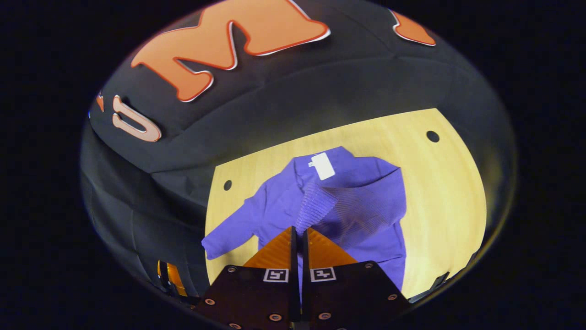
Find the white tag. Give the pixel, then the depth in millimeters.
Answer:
(323, 165), 459 millimeters

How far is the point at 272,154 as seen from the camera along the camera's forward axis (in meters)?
0.590

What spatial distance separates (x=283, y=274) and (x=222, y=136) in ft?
1.657

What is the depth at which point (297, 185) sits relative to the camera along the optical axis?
448mm

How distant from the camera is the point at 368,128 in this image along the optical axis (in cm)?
46.6

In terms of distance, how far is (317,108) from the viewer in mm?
391

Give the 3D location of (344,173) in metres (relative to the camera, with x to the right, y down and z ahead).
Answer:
(0.149, 0.015, 0.418)

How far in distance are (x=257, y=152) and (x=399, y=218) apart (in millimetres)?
599

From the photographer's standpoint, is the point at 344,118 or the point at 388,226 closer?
the point at 388,226

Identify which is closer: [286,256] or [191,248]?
[286,256]

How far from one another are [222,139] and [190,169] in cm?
35.6

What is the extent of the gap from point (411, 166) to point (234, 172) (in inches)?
27.24

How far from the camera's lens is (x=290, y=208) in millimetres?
419

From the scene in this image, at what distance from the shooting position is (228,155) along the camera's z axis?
605 millimetres

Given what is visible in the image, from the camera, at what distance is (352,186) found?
0.390 metres

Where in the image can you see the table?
[448, 192]

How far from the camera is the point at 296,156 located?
1.747ft

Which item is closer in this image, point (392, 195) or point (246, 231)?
point (392, 195)

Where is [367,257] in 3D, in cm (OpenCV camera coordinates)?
(17.7, 23.9, 26.0)
